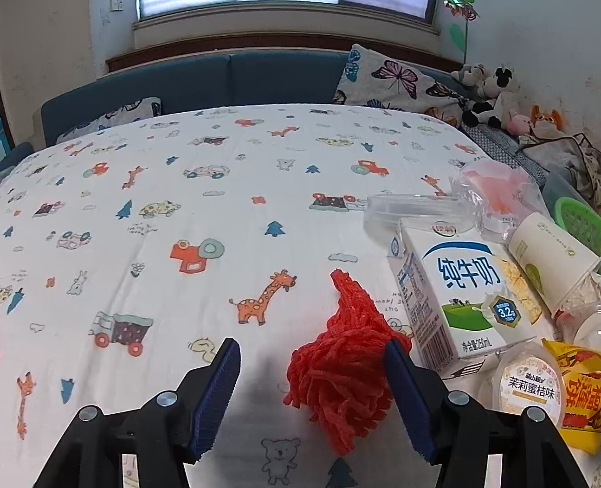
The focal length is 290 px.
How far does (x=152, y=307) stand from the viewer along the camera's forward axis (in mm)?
176

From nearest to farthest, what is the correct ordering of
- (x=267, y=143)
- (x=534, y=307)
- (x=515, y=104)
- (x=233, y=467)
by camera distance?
(x=233, y=467) < (x=534, y=307) < (x=267, y=143) < (x=515, y=104)

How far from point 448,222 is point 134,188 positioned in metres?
0.317

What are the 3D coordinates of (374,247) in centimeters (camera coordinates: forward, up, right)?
(22.7, -0.3, 6.0)

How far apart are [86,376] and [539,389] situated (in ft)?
0.924

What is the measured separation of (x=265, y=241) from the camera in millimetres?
226

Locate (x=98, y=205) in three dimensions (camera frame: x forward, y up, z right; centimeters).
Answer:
(26.5, 5.0, -23.0)

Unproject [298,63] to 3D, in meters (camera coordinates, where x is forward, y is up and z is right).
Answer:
(1.044, 0.770, -0.016)

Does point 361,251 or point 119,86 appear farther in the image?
point 119,86

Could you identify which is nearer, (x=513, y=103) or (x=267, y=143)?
(x=267, y=143)

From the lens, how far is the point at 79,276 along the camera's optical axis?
7.60 inches

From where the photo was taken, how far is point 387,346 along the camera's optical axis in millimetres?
106

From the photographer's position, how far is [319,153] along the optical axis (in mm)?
344

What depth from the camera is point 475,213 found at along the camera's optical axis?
24.8 centimetres

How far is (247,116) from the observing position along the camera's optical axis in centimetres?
44.2

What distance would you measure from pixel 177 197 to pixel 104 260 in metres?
0.099

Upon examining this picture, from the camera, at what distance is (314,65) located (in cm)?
104.9

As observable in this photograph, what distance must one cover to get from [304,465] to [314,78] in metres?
1.269

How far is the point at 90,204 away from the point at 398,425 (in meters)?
0.365

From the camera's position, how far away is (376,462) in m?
0.112

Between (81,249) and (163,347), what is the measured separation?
0.152 meters

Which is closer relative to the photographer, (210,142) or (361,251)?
(361,251)

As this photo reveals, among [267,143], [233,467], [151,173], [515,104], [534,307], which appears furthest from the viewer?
[515,104]
